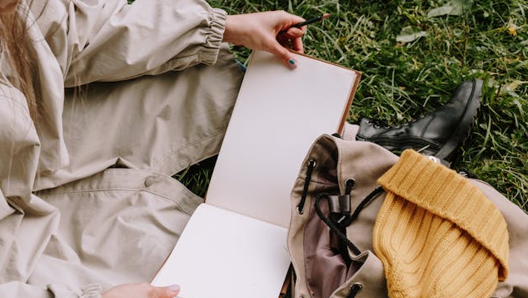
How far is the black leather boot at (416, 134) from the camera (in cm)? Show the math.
Edges: (355, 137), (482, 90)
Actual span: about 37.5 cm
Span in the image = sqrt((482 - 355)^2 + (137 - 90)^2) = 135 px
Focal length: about 610 px
Distance = focal length * actual span / span in the image = 610 * 37.5 / 135 = 169.4 cm
